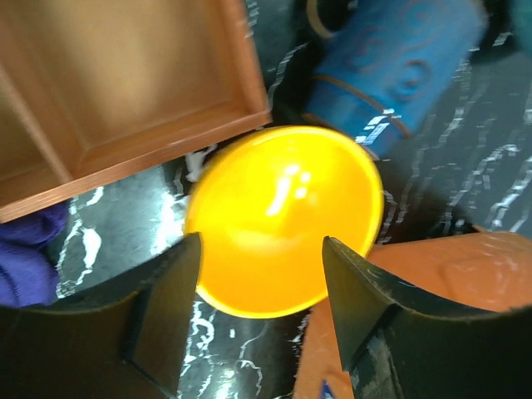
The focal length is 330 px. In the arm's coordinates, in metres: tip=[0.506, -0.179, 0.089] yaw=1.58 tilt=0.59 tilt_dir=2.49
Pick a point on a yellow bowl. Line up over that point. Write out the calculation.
Yellow bowl: pixel (287, 187)
Spot straight below the gripper: (237, 210)
Gap right in the picture ≈ 0.031 m
Gap up in the picture ≈ 0.009 m
Picture right, in the arm's axes = (cos(yaw), sin(yaw)) = (cos(1.58), sin(1.58)) = (-0.009, 1.000)
Picture up, in the arm's axes = (-sin(yaw), cos(yaw)) = (-1.000, -0.009)
Move = gap right · picture right + gap up · picture up = 0.031 · (-0.009, 1.000) + 0.009 · (-1.000, -0.009) = (-0.009, 0.031) m
Goal = tip + move = (0.506, -0.179) + (-0.009, 0.031) = (0.497, -0.148) m
Length of the move = √((-0.009)² + 0.031²) = 0.032 m
Lined up already (within 0.02 m)? 0.032 ≥ 0.02, so no
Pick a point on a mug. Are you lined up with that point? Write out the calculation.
Mug: pixel (392, 60)
Spot straight below the gripper: (237, 210)
Gap right in the picture ≈ 0.068 m
Gap up in the picture ≈ 0.078 m
Picture right, in the arm's axes = (cos(yaw), sin(yaw)) = (cos(1.58), sin(1.58)) = (-0.009, 1.000)
Picture up, in the arm's axes = (-sin(yaw), cos(yaw)) = (-1.000, -0.009)
Move = gap right · picture right + gap up · picture up = 0.068 · (-0.009, 1.000) + 0.078 · (-1.000, -0.009) = (-0.079, 0.067) m
Goal = tip + move = (0.506, -0.179) + (-0.079, 0.067) = (0.427, -0.112) m
Length of the move = √((-0.079)² + 0.067²) = 0.104 m
Lined up (within 0.02 m)? 0.104 ≥ 0.02, so no
